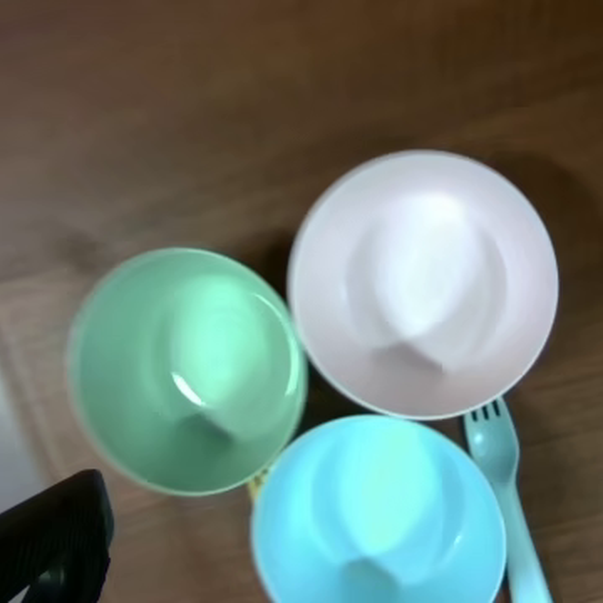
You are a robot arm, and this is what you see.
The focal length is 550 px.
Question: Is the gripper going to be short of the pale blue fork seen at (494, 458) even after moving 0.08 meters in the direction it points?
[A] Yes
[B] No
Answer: A

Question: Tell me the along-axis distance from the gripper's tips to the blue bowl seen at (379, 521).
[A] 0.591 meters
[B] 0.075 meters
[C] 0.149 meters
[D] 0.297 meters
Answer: C

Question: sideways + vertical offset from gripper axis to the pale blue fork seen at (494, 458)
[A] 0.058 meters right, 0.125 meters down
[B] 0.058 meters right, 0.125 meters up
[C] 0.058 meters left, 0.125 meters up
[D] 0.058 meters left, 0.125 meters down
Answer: A

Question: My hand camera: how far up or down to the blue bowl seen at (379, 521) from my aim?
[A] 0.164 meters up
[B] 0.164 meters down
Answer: B

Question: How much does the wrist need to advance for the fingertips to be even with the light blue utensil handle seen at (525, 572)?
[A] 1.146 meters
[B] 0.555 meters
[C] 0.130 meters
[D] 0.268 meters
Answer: C

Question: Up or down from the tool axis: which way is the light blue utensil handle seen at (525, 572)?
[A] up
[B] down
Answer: B

